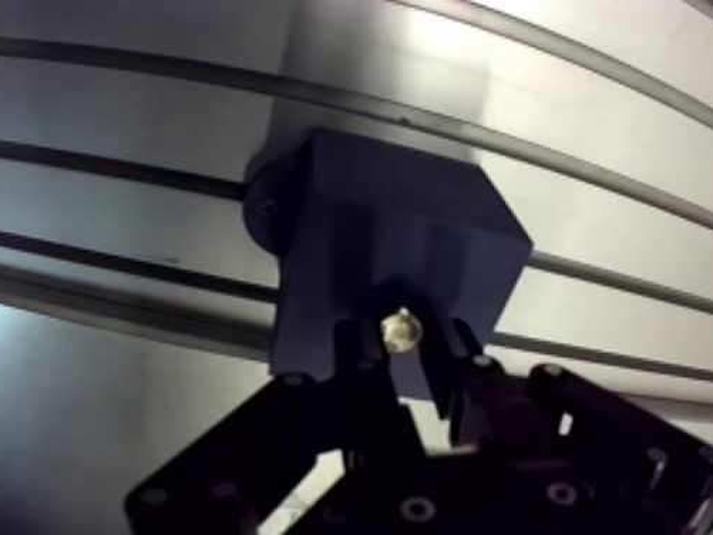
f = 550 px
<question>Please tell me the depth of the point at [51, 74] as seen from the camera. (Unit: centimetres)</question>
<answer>Approx. 19.6 centimetres</answer>
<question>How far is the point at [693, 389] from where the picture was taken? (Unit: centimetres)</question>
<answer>Approx. 32.2 centimetres</answer>
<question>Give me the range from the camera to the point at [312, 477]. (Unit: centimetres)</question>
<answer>Approx. 31.8 centimetres</answer>
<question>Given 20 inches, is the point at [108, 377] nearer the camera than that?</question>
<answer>Yes</answer>
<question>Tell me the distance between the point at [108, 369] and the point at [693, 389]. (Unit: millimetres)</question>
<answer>Approx. 374 millimetres</answer>
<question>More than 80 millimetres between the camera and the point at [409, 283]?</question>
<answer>Yes</answer>
